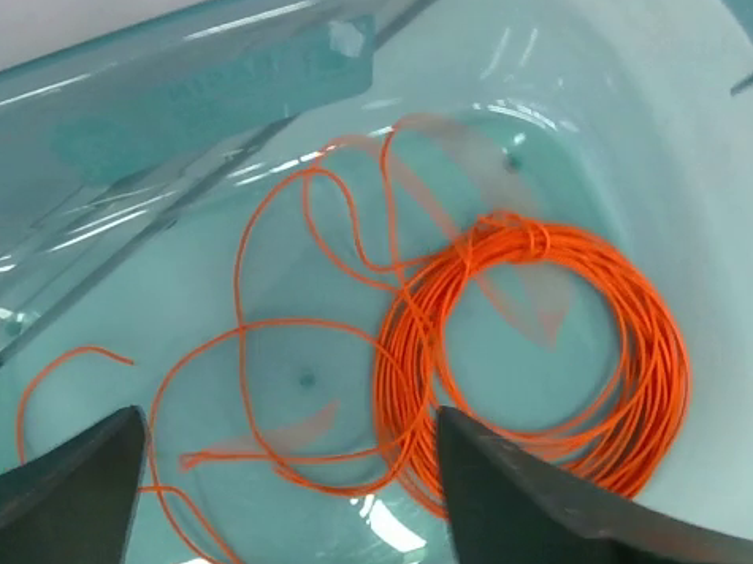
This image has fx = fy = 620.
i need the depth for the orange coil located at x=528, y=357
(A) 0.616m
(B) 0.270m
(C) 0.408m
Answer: B
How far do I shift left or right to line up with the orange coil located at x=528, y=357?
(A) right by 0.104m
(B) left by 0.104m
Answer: A
